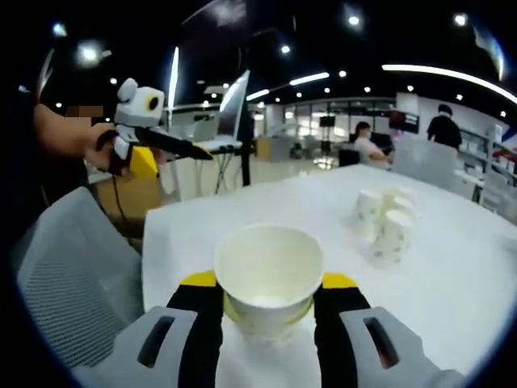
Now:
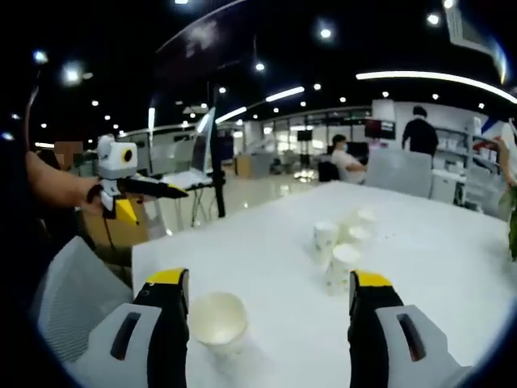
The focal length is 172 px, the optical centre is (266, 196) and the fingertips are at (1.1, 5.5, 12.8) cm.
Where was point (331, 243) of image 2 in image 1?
[375, 212]
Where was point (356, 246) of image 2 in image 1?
[406, 213]
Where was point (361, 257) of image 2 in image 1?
[412, 225]
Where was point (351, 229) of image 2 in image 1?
[398, 199]
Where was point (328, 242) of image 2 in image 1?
[372, 211]
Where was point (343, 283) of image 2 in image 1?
[395, 252]
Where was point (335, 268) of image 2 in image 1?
[388, 235]
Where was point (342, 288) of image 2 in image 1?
[394, 259]
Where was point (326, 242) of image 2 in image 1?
[371, 211]
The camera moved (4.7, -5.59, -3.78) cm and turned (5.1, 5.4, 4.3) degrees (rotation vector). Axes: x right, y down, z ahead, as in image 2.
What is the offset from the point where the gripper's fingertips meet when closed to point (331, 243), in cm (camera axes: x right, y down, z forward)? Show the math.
In image 1: (375, 212)
Lens distortion: too large to triangulate
Depth by eye ~ 32.8 cm
Right of the camera ~ 13.5 cm
Down from the camera ~ 9.8 cm
From the fingertips = (right, down, depth) - fingertips = (13.5, 9.8, 32.8) - (1.1, 5.5, 12.8) = (12.4, 4.3, 20.0) cm
Would the fingertips close on that exact spot? no
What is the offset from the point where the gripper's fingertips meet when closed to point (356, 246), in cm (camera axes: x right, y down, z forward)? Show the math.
In image 1: (406, 213)
Lens distortion: too large to triangulate
Depth by eye ~ 28.4 cm
Right of the camera ~ 17.1 cm
Down from the camera ~ 9.4 cm
From the fingertips = (right, down, depth) - fingertips = (17.1, 9.4, 28.4) - (1.1, 5.5, 12.8) = (16.0, 3.9, 15.6) cm
Would the fingertips close on that exact spot? no
